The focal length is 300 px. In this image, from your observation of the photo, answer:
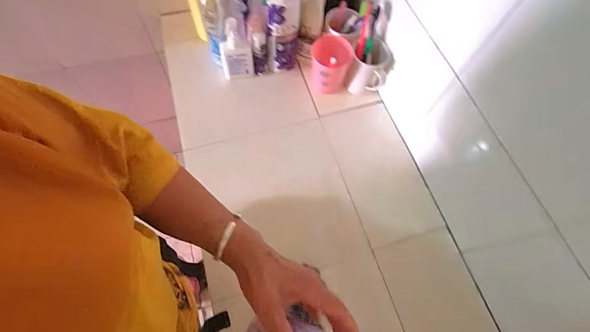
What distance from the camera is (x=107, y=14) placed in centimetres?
60.4

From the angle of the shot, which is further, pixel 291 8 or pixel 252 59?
pixel 252 59

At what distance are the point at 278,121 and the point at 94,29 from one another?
42.5cm

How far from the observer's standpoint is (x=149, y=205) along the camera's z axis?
311mm

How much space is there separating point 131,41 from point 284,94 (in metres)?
0.37

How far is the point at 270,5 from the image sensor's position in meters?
0.56

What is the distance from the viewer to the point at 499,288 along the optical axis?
500 mm

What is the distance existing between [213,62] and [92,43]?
25.7 centimetres

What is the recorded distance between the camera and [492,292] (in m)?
0.51

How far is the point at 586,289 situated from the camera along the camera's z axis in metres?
0.42

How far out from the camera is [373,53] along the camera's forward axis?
62.4 centimetres

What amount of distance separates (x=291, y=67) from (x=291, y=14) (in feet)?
0.53

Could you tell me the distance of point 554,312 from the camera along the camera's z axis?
44.9 centimetres

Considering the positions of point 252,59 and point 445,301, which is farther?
point 252,59

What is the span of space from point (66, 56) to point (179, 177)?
1.829ft

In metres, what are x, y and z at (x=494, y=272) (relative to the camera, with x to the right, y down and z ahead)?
(0.326, 0.174, 0.505)

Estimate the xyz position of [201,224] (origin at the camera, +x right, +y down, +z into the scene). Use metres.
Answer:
(-0.102, 0.063, 0.327)

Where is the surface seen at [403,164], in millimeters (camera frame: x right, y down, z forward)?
(233, -3, 660)

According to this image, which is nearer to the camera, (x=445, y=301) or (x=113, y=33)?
(x=445, y=301)

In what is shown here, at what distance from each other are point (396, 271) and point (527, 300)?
0.621 feet

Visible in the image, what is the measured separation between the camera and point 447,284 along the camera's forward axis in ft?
1.65

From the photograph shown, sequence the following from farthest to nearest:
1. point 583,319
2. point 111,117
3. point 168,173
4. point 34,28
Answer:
1. point 34,28
2. point 583,319
3. point 168,173
4. point 111,117

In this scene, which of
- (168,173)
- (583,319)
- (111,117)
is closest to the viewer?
(111,117)
